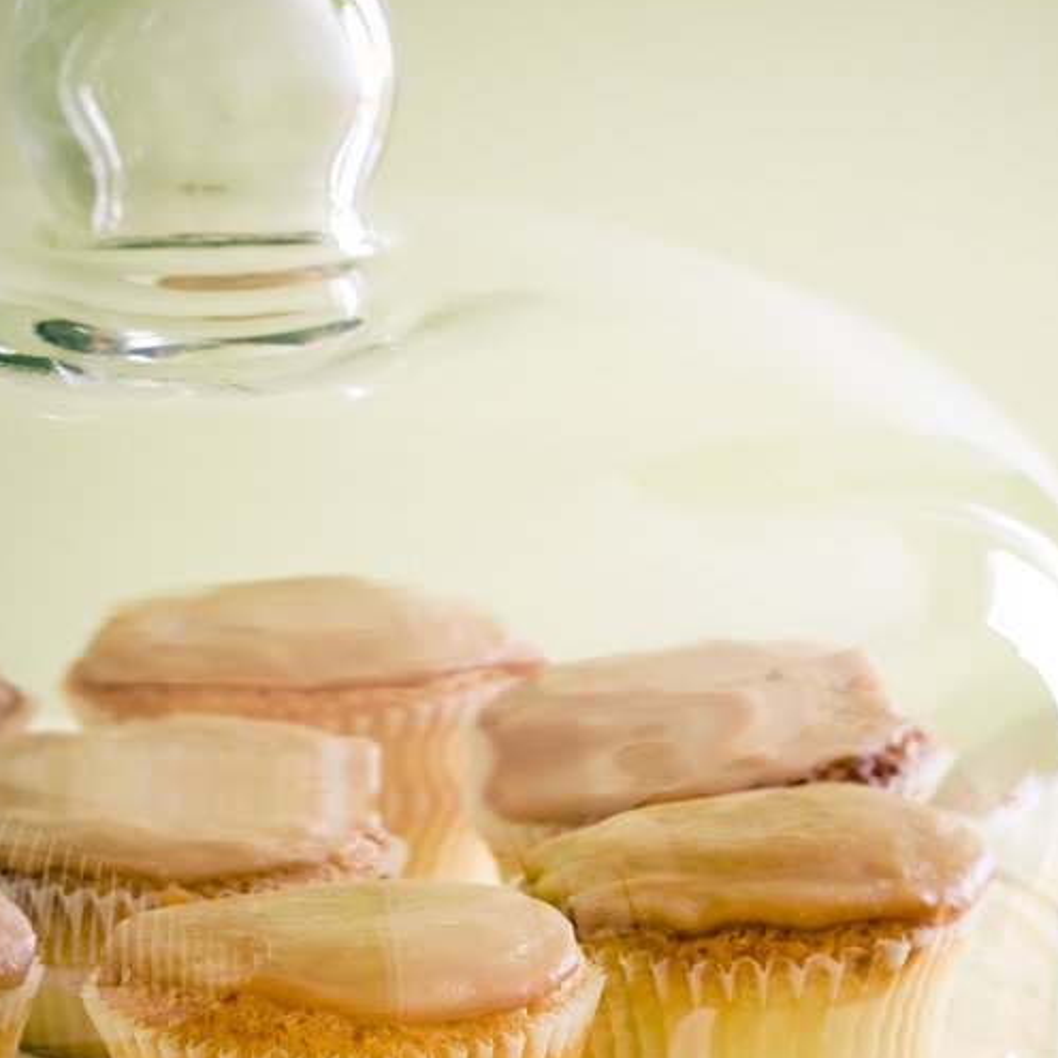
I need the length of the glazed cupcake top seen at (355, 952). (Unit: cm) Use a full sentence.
The longest measurement of the glazed cupcake top seen at (355, 952) is around 6.6 centimeters.
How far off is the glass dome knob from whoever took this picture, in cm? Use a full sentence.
In this image, the depth of the glass dome knob is roughly 52.0 centimeters.
